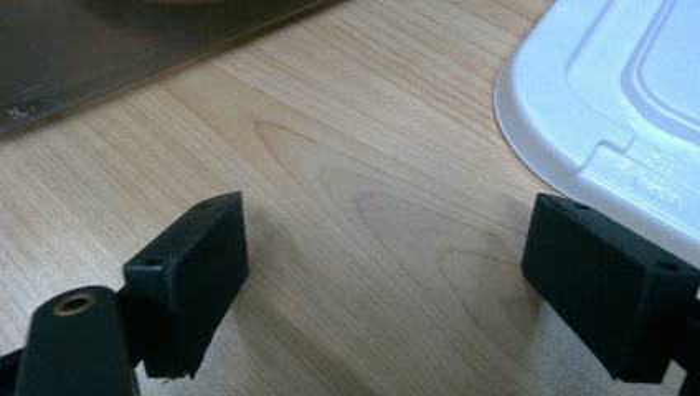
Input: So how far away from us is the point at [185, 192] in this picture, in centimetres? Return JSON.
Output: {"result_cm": 11.3}
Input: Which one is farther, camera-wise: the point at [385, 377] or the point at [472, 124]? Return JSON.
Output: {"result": "point at [472, 124]"}
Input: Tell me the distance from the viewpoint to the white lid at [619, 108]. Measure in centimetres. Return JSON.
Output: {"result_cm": 11.9}
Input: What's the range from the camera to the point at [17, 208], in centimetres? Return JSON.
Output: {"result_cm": 11.1}
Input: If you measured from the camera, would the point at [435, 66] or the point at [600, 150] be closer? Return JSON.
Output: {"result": "point at [600, 150]"}
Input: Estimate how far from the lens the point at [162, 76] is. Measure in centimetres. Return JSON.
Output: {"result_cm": 13.7}
